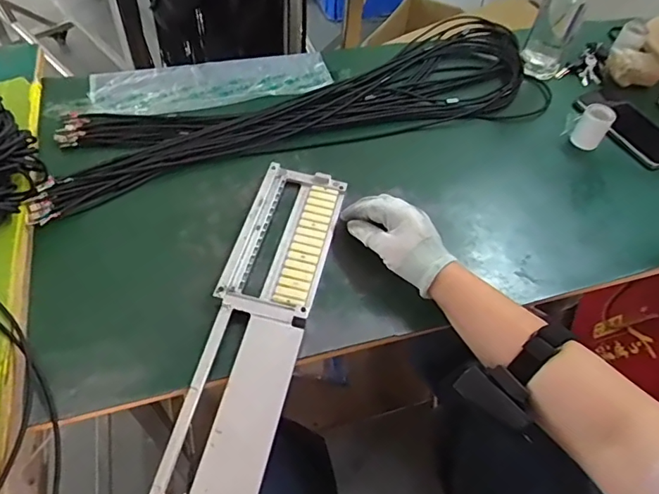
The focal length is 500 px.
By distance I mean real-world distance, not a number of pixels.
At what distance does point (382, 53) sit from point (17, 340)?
65.8 cm

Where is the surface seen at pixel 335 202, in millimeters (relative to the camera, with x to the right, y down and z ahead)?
(7, -55, 608)

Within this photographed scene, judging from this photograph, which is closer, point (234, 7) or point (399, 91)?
point (399, 91)

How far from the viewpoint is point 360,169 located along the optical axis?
71.0cm

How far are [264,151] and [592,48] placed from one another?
58.3cm

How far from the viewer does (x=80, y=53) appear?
6.793 ft

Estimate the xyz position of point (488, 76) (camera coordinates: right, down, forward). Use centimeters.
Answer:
(24.2, -25.9, 75.3)

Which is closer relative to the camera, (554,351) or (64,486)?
(554,351)

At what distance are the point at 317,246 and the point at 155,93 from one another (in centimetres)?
34.3

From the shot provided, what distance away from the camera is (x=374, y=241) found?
532 millimetres

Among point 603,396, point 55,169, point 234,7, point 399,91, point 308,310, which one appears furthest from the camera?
point 234,7

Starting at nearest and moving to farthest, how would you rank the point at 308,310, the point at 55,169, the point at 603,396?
the point at 603,396 → the point at 308,310 → the point at 55,169

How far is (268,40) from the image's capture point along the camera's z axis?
916mm

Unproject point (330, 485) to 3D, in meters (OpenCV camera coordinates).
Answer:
(0.001, 0.304, 0.632)

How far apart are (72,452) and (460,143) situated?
97.6 cm

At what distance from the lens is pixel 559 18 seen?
2.484 feet

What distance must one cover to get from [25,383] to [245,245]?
0.24 metres

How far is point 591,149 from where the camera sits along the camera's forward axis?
0.72 meters

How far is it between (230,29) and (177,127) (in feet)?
1.21

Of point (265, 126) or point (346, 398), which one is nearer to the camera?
point (265, 126)

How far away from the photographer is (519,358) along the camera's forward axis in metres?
0.45

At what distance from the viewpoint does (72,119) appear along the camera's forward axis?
0.65 m

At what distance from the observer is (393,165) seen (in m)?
0.72
